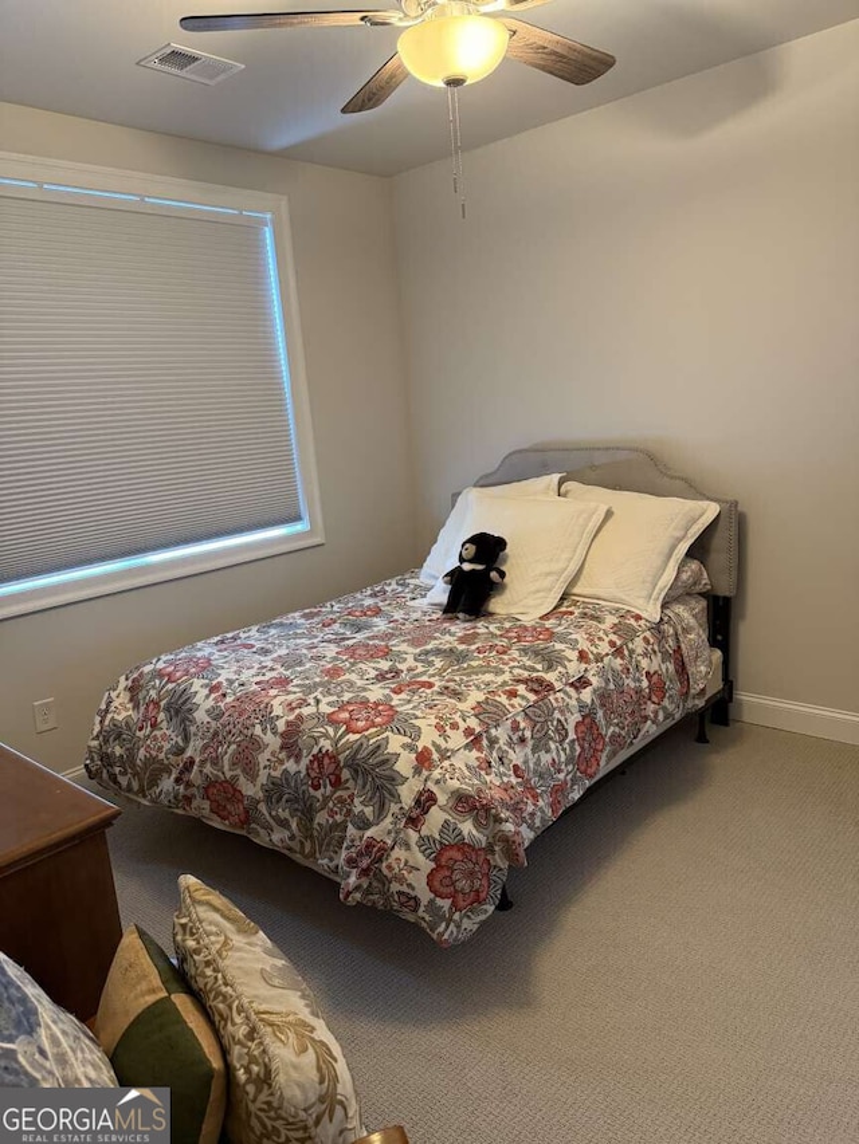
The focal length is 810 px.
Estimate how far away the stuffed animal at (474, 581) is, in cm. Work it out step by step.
Edges: (497, 535), (451, 616)
True span ≈ 34.8 cm
Apparent span = √((497 - 451)² + (616 - 535)²) = 93 px
Distance = focal length × true span / apparent span = 810 × 34.8 / 93 = 303.1 cm
